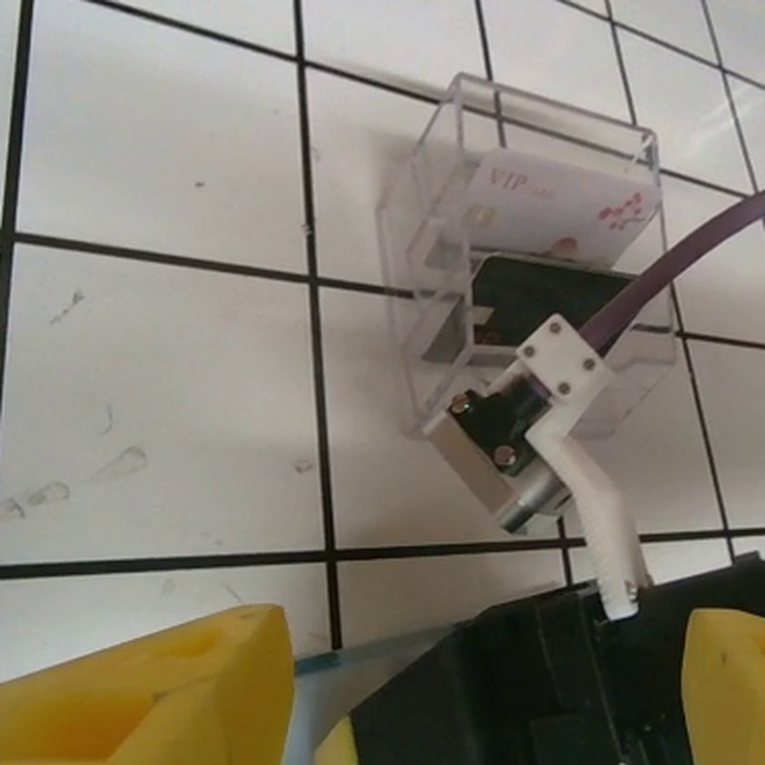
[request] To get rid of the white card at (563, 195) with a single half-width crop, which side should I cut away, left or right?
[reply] Right
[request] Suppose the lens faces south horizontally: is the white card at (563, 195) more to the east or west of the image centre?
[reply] West
